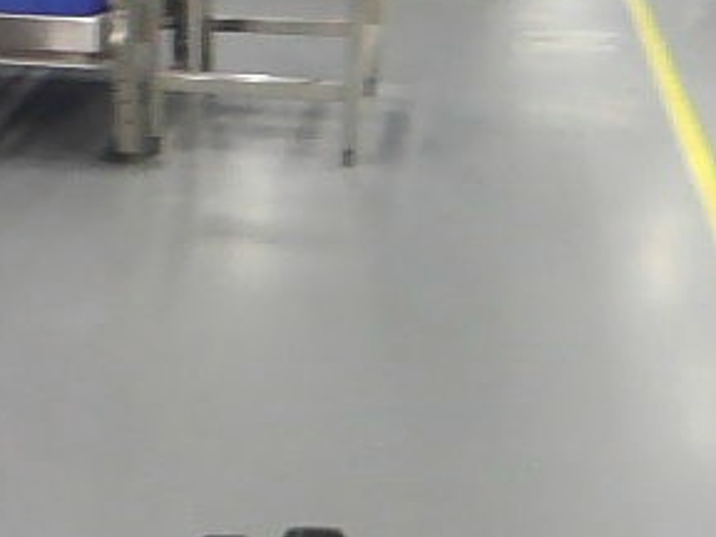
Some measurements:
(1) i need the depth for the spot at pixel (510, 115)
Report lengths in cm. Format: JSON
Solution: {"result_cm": 328}
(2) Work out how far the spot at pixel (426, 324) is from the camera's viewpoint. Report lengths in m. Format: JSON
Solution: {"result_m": 2.18}
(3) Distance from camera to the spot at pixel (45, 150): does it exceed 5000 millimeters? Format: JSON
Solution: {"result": false}
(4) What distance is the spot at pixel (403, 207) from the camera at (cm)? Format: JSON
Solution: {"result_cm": 267}
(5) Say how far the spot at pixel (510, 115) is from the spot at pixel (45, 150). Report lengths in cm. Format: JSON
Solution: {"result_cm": 121}
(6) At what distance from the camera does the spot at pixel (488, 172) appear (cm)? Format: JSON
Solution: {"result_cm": 288}
